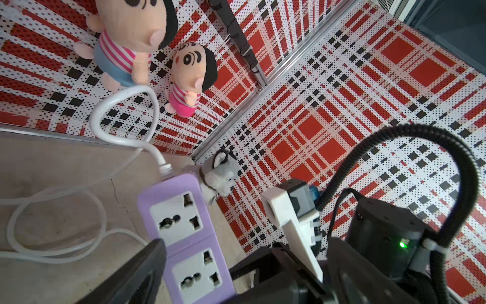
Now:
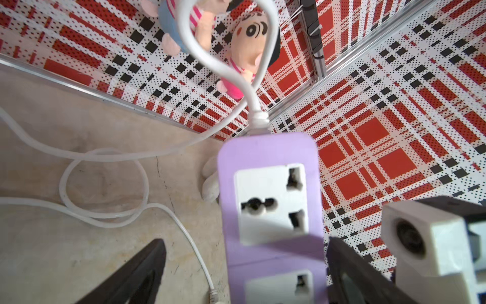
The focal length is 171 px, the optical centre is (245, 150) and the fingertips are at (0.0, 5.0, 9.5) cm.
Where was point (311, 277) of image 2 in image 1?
[211, 251]
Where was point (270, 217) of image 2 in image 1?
[177, 226]
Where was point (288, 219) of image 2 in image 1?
[189, 223]
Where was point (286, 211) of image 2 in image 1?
[187, 219]
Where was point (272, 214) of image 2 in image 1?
[178, 224]
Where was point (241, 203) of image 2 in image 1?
[158, 223]
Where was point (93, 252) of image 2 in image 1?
[54, 288]
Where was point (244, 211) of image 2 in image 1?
[162, 227]
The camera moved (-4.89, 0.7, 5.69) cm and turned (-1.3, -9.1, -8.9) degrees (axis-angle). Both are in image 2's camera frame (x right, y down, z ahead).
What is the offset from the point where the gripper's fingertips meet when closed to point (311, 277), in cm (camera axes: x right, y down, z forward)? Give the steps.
Match in image 1: (211, 251)
Lens distortion: small
With the camera's turn undone = (211, 251) rotated by (1.3, 9.1, 8.9) degrees = (224, 239)
Disparity in x = 224 − 311 = -87 px
Pixels from centre = 224 − 245 = -21 px
Depth = (focal length × move right − pixels from centre × move ahead) ÷ disparity = (171 × (-4.89) − (-21) × 5.69) ÷ (-87) = (-836.19 − (-119.49)) ÷ (-87) = -716.7 ÷ (-87) = 8.2 cm
Right of the camera ≈ 3.2 cm
Down from the camera ≈ 5.7 cm
Offset = (right, down, depth) − fingertips = (3.2, 5.7, 8.2) − (0.0, 5.0, 9.5) = (3.2, 0.7, -1.3) cm
Between the fingers? maybe
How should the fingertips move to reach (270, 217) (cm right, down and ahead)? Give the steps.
Match in image 1: (177, 226)
Lens distortion: small
With the camera's turn undone = (177, 226) rotated by (1.3, 9.1, 8.9) degrees = (197, 209)
Disparity in x = 197 − 270 = -73 px
Pixels from centre = 197 − 245 = -48 px
Depth = (focal length × move right − pixels from centre × move ahead) ÷ disparity = (171 × (-4.89) − (-48) × 5.69) ÷ (-73) = (-836.19 − (-273.12)) ÷ (-73) = -563.07 ÷ (-73) = 7.7 cm
Right of the camera ≈ 1.1 cm
Down from the camera ≈ 2.8 cm
Offset = (right, down, depth) − fingertips = (1.1, 2.8, 7.7) − (0.0, 5.0, 9.5) = (1.1, -2.2, -1.8) cm
Between the fingers? no
